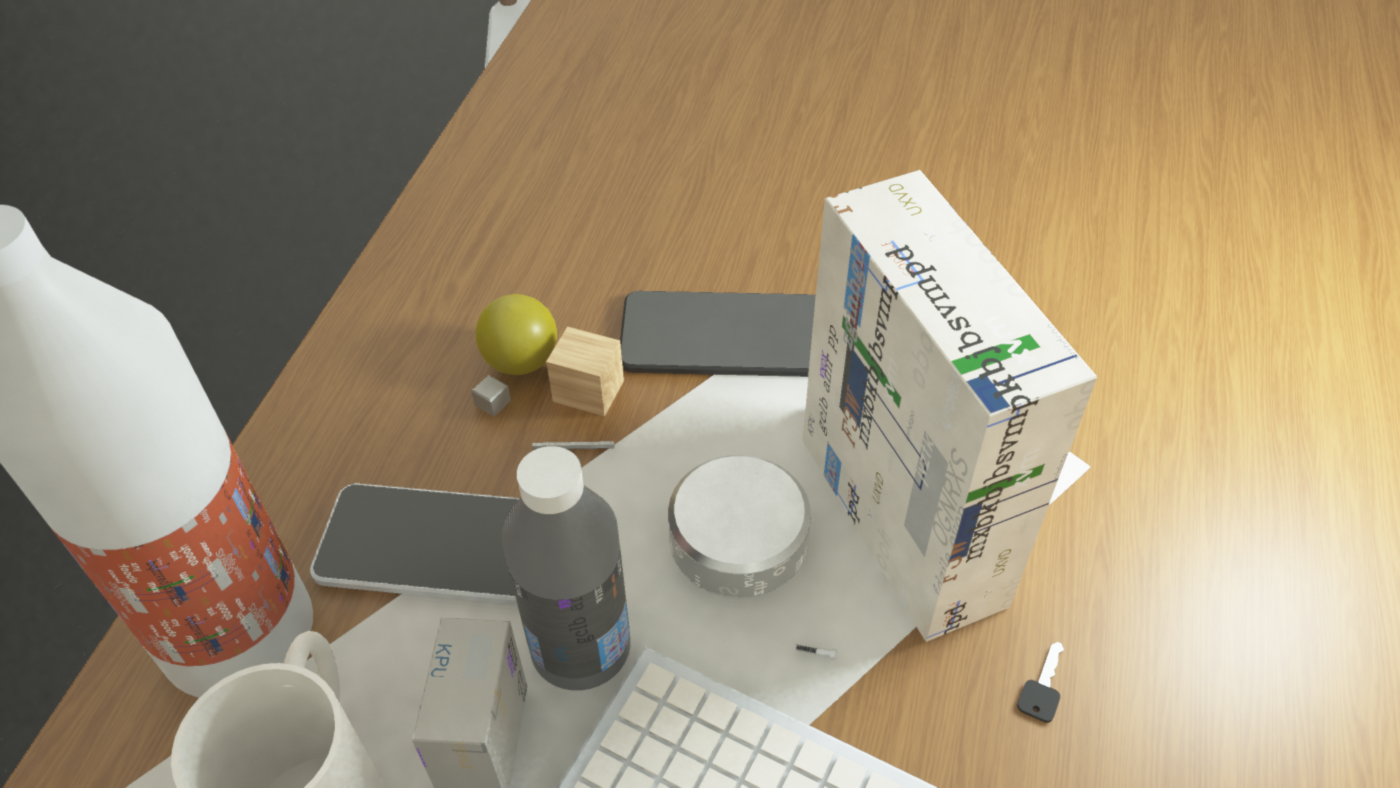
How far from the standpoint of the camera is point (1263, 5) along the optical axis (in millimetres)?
1099

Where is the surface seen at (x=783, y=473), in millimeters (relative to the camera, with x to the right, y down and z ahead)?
(51, 48, 713)

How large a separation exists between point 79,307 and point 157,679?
28.1cm

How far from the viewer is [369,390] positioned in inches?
31.73

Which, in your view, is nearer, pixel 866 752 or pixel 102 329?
pixel 102 329

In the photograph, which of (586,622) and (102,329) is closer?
(102,329)

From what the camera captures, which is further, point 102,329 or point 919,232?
point 919,232

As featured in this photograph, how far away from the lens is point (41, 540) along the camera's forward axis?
1802mm

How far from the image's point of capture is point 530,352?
0.780 m

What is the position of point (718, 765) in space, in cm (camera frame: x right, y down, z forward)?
(1.0, 19.4, 61.5)

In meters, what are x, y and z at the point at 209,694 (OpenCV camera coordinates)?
(-0.228, 0.139, 0.547)

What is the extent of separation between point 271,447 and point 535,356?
0.600 ft

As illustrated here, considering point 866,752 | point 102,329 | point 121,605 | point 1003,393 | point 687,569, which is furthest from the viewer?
point 687,569

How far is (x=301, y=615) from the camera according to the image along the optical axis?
67.2 centimetres

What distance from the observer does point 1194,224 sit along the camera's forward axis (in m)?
0.906

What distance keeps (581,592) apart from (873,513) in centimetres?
19.6

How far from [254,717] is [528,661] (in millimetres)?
153

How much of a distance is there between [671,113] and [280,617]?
547mm

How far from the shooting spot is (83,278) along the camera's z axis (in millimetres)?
488

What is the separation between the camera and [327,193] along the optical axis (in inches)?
91.27

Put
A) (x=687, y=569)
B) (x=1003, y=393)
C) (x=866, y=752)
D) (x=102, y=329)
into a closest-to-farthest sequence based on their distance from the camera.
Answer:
(x=102, y=329), (x=1003, y=393), (x=866, y=752), (x=687, y=569)

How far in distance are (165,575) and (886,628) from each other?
1.269 feet

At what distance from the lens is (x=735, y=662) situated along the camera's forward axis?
67.1cm
